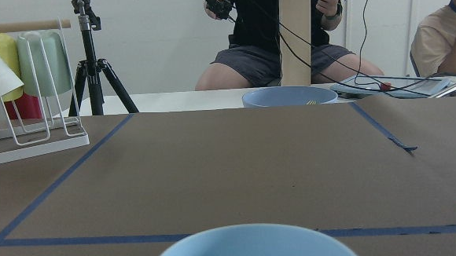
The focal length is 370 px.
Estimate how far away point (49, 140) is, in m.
0.541
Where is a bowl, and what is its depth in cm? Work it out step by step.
Location: (278, 95)
Edges: (242, 98), (335, 93)
Span in pixels = √((335 − 242)² + (98 − 93)²) = 93 px
Physical span ≈ 19.5 cm
Distance = focal length × physical span / span in pixels = 370 × 19.5 / 93 = 77.6 cm
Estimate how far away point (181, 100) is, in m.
1.209
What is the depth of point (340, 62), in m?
1.417
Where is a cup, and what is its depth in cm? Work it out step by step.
Location: (42, 45)
Edges: (39, 31), (48, 96)
Span in pixels = √((48 − 39)² + (96 − 31)²) = 66 px
Physical span ≈ 9.1 cm
Distance = focal length × physical span / span in pixels = 370 × 9.1 / 66 = 51.0 cm
